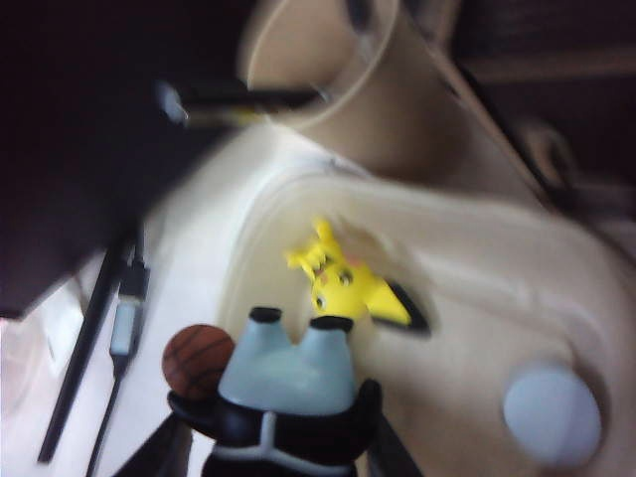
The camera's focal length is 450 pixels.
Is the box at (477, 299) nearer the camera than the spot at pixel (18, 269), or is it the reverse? the box at (477, 299)
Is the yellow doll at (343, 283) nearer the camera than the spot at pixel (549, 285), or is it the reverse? the spot at pixel (549, 285)
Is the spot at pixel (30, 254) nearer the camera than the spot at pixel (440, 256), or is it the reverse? the spot at pixel (440, 256)
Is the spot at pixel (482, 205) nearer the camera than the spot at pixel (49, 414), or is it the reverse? the spot at pixel (482, 205)
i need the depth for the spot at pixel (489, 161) ~0.212 metres
